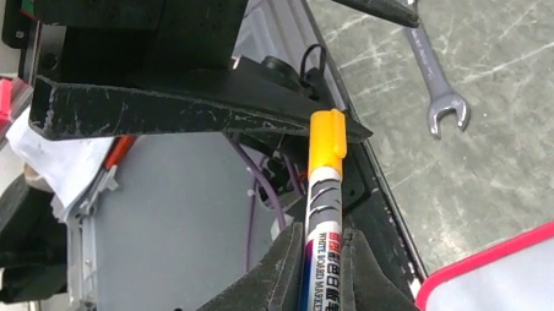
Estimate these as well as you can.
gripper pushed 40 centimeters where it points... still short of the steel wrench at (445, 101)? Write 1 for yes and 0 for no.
0
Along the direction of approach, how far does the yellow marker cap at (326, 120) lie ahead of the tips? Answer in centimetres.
5.6
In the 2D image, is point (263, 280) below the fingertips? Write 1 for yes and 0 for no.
1
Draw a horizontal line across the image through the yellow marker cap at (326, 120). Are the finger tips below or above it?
below
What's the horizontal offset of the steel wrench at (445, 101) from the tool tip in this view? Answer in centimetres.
right by 10.3
